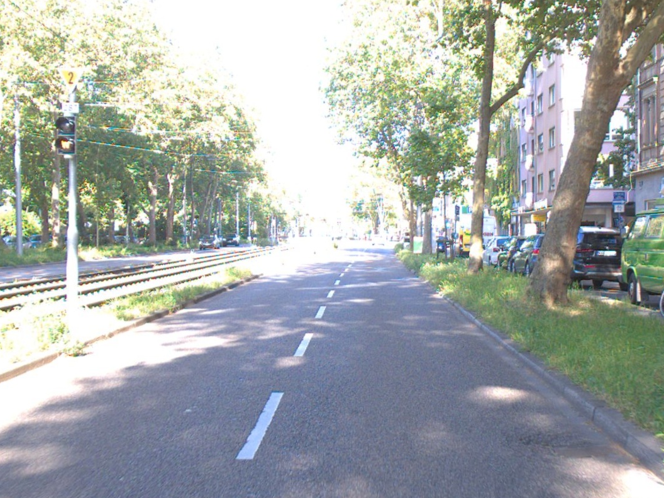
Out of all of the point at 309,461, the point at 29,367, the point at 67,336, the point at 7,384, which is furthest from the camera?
the point at 67,336

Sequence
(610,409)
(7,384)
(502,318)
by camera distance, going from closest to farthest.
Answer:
(610,409)
(7,384)
(502,318)

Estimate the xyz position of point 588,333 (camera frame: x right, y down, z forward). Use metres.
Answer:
(3.27, 1.02, 12.78)

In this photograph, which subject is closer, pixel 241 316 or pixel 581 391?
pixel 581 391

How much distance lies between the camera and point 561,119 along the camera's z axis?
6767 cm

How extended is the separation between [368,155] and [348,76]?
73.1 feet

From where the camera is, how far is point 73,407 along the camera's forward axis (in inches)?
356

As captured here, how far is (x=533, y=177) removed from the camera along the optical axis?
7866 centimetres

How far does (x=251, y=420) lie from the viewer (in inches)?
330

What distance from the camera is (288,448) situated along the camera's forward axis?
7368 millimetres

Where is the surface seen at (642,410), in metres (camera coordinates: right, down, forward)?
(2.49, 1.24, 8.02)

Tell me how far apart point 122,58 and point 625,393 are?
183 ft

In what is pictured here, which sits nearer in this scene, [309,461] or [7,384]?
[309,461]

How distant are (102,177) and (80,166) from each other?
502 centimetres

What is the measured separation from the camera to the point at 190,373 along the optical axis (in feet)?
37.1

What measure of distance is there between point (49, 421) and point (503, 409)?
3894 mm

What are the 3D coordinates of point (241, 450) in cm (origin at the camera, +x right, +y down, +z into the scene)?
(-64, 137, 729)

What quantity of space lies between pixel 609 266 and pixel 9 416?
20.3m

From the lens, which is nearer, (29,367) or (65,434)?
(65,434)

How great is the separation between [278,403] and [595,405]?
111 inches

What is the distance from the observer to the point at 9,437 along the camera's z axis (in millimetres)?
7729

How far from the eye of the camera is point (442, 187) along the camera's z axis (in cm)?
4116

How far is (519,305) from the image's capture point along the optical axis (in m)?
18.2
